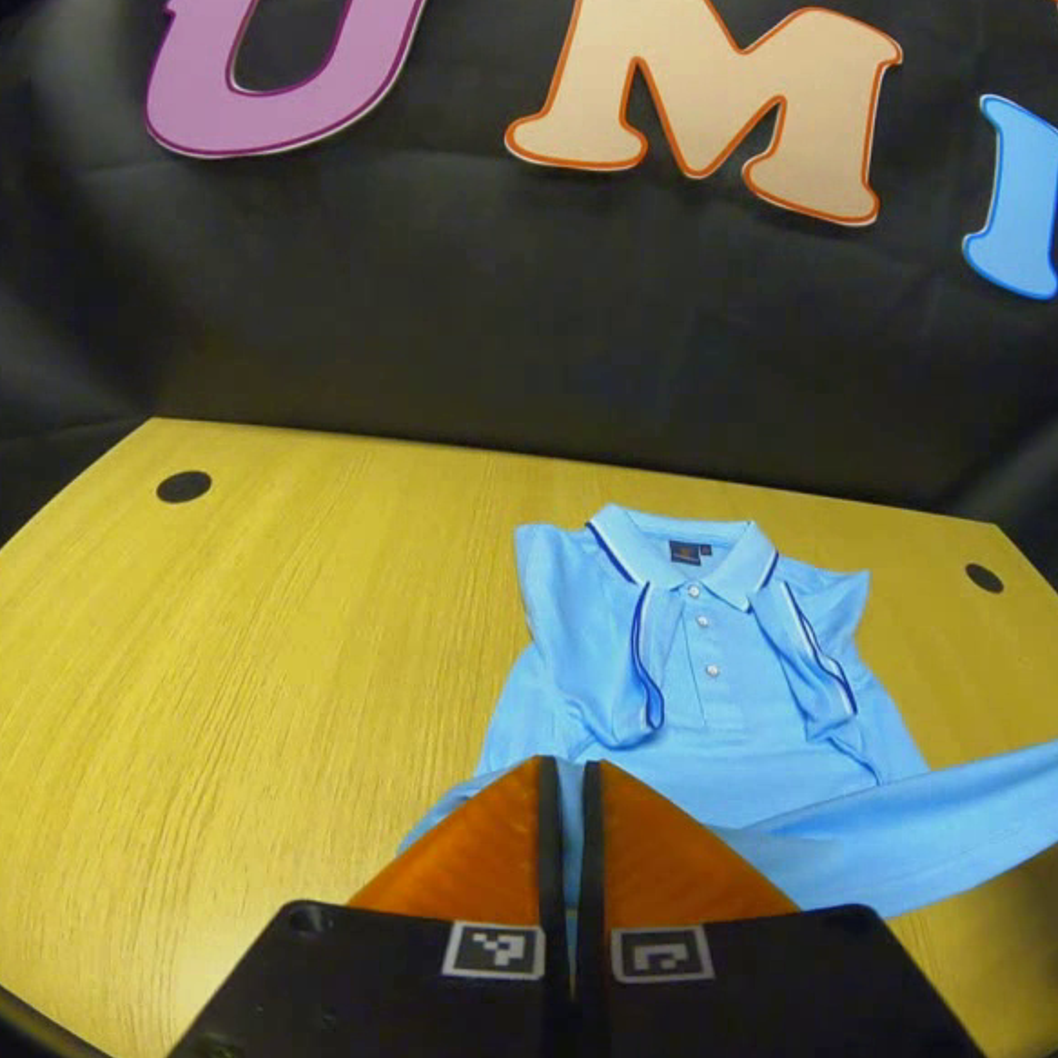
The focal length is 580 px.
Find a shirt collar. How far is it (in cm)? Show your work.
Location: (626, 530)
Edges: (588, 526), (773, 572)
Apparent span = √((773 - 588)² + (572 - 526)²) = 191 px
Real span ≈ 15.8 cm
Depth = focal length · real span / apparent span = 580 · 15.8 / 191 = 48.0 cm
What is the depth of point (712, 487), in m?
0.589
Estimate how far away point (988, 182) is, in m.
0.361
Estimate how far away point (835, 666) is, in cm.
35.2
